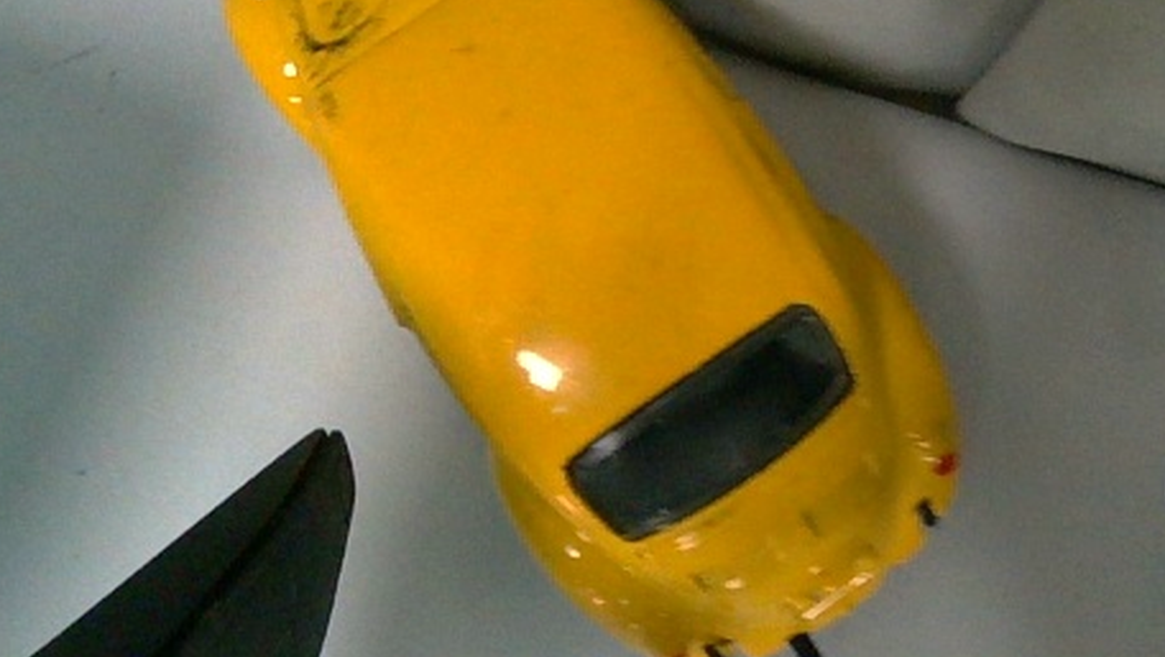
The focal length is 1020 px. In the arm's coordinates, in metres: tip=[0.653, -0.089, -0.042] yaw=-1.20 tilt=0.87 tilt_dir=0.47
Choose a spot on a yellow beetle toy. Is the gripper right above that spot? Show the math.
Yellow beetle toy: pixel (606, 287)
Spot straight below the gripper: (742, 439)
Offset right in the image ≈ -0.012 m
Offset up in the image ≈ 0.010 m
Image right, in the arm's axes = (cos(yaw), sin(yaw)) = (cos(-1.20), sin(-1.20)) = (0.362, -0.932)
Image up, in the arm's axes = (-sin(yaw), cos(yaw)) = (0.932, 0.362)
Move = offset right · image right + offset up · image up = -0.012 · (0.362, -0.932) + 0.010 · (0.932, 0.362) = (0.005, 0.015) m
New position = tip + move = (0.653, -0.089) + (0.005, 0.015) = (0.658, -0.074) m
Length of the move = √(0.005² + 0.015²) = 0.016 m
Lined up (within 0.02 m)? 0.016 < 0.02, so yes
